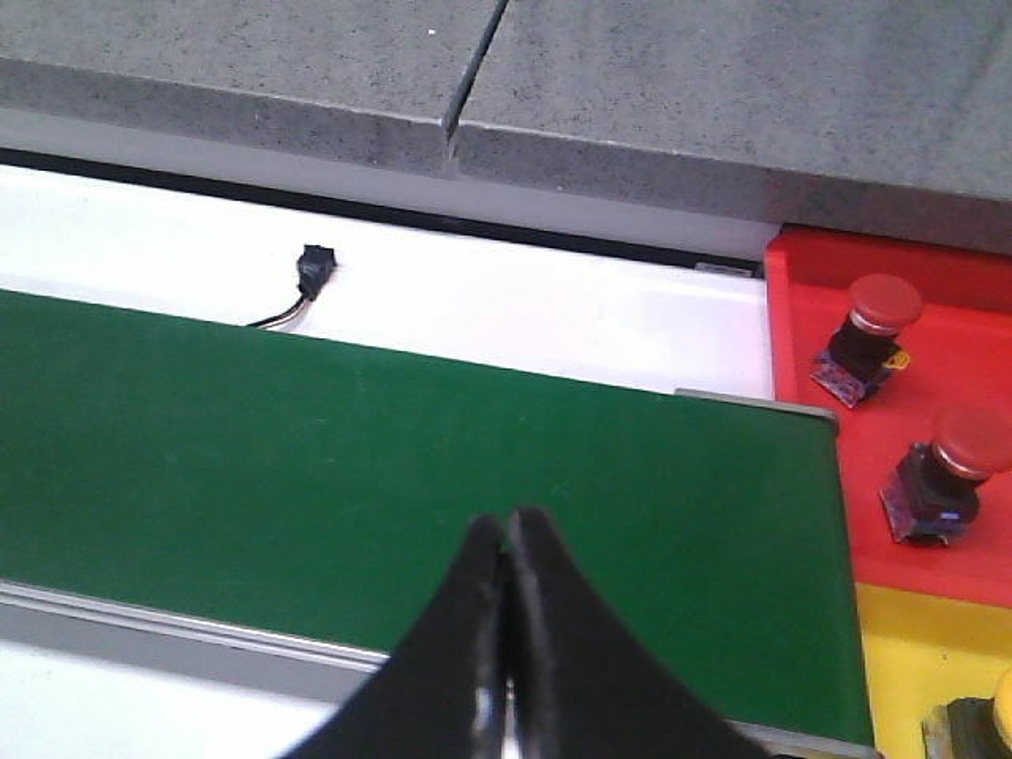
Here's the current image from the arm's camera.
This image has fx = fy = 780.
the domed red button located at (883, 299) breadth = 1.4 inches
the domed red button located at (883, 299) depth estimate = 16.4 inches
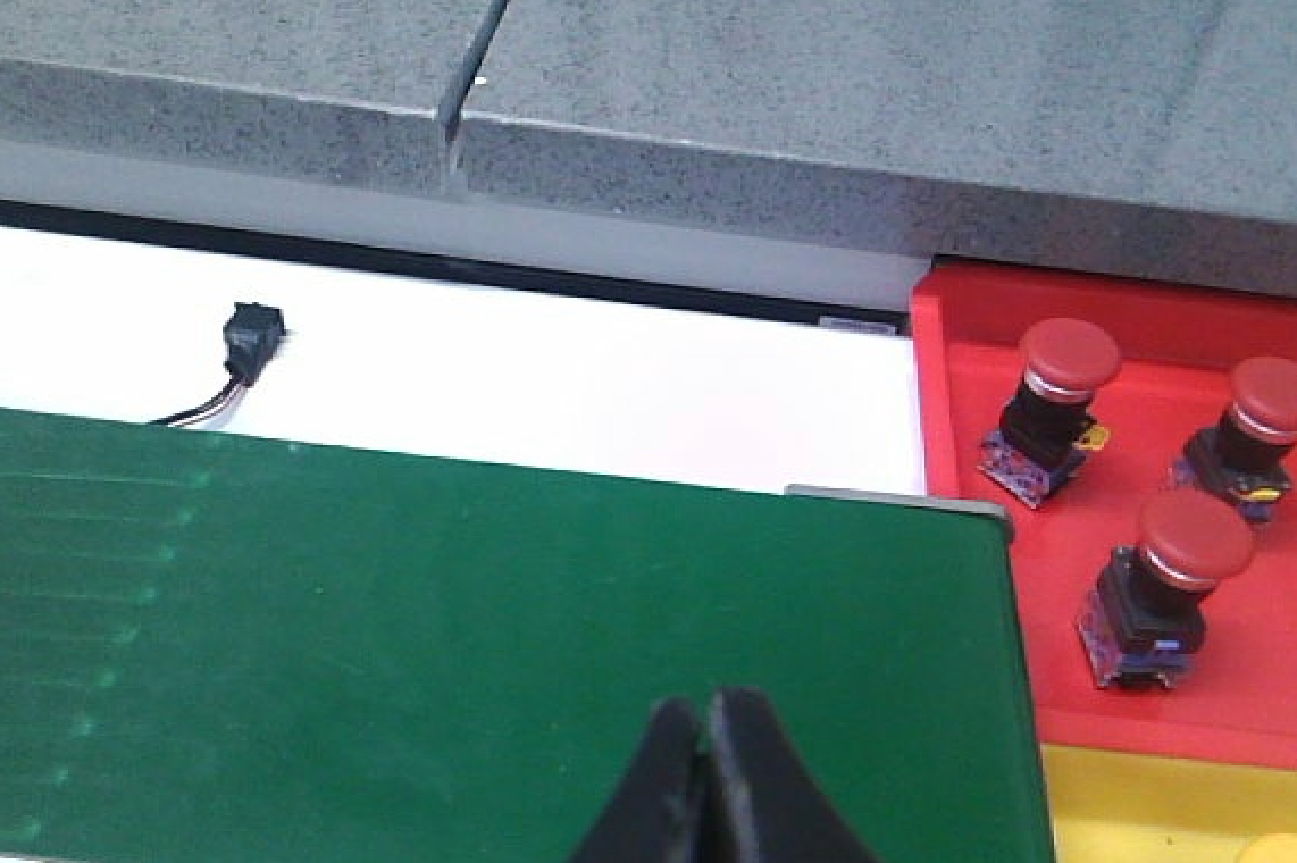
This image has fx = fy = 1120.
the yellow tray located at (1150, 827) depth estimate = 15.1 inches
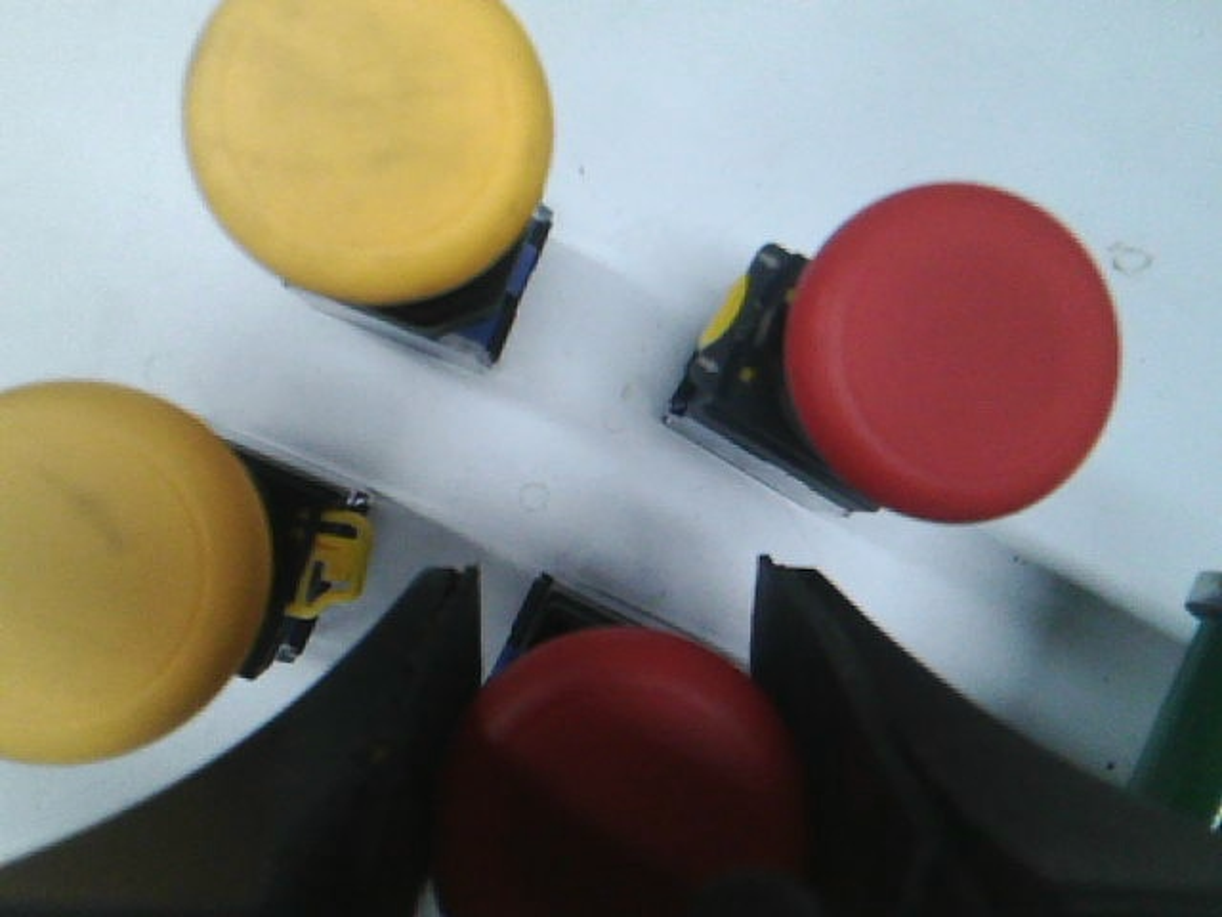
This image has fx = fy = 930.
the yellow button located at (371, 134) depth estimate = 3.9 inches
